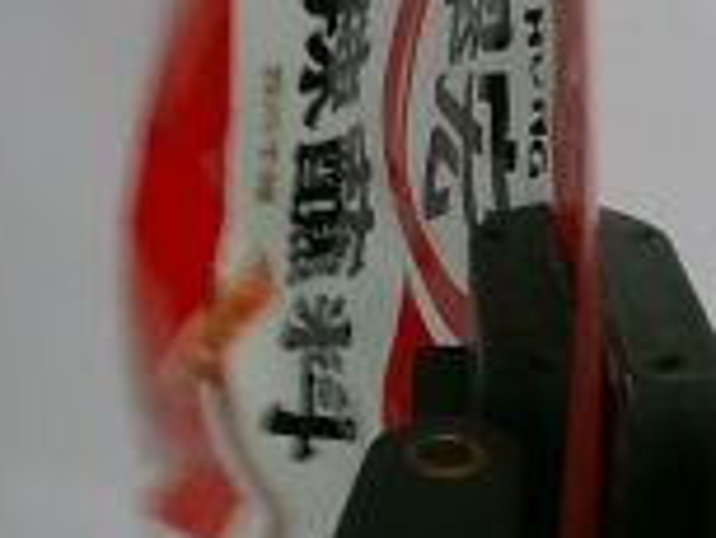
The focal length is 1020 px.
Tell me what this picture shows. A blurry close-up shows a red and white packet with large dark Chinese characters beside dark gripper parts, against a plain pale background.
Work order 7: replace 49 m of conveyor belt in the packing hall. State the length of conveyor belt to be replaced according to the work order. 49 m
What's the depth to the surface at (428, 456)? 0.075 meters.
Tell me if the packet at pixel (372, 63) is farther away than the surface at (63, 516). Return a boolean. False
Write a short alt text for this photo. Red and white packet near dark gripper
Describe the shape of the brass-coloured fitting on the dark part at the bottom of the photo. It is an oval-looking ring.
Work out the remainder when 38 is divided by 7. 3
